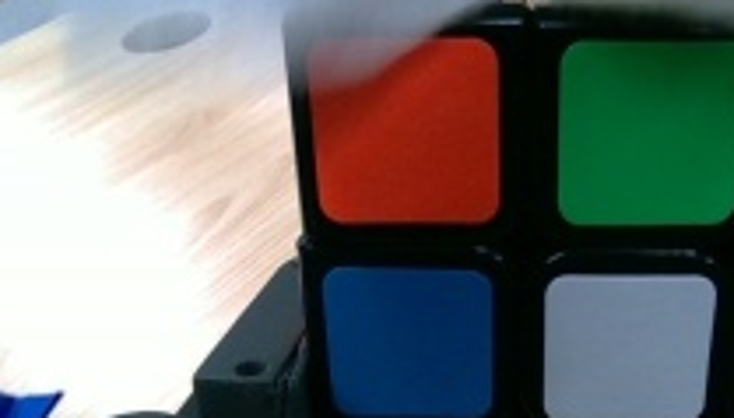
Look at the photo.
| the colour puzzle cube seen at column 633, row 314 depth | 7.0 centimeters |
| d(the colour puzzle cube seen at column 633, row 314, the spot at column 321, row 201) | 3.2 centimeters |
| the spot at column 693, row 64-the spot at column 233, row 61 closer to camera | the spot at column 693, row 64 |
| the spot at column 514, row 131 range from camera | 6.7 centimeters |
